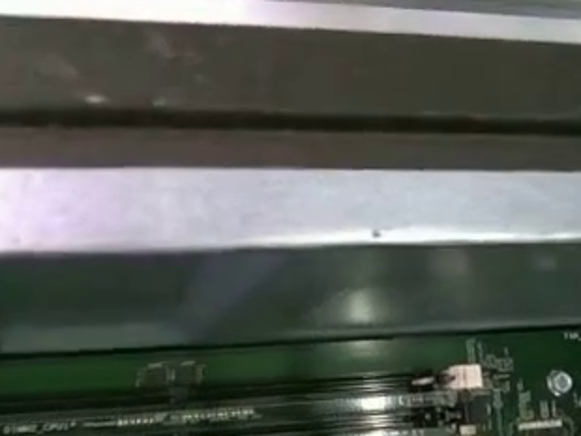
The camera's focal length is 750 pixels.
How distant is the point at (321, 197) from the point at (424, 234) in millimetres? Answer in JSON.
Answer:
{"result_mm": 9}
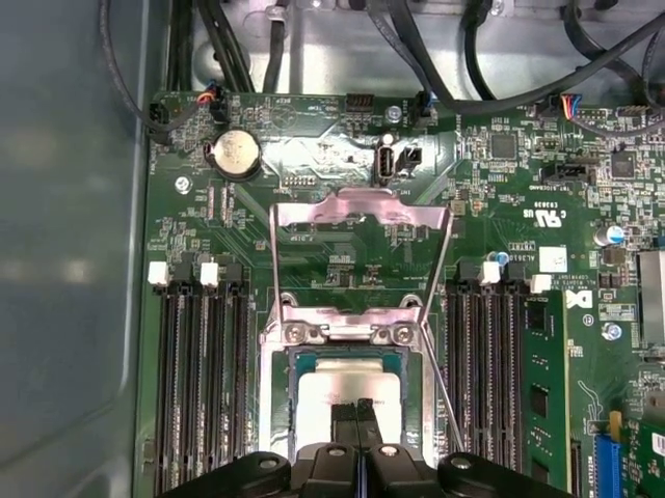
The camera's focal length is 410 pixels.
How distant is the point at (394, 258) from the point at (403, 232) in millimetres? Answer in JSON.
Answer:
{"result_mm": 13}
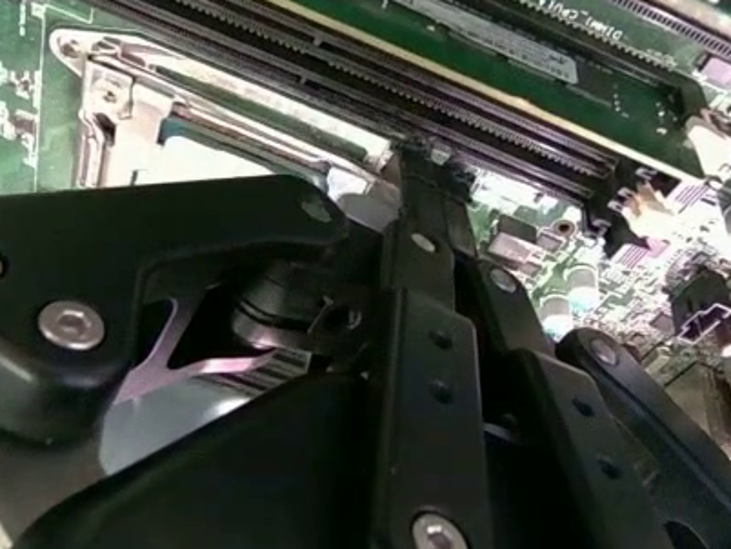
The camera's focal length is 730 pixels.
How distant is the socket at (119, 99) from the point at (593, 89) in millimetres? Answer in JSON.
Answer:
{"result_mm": 105}
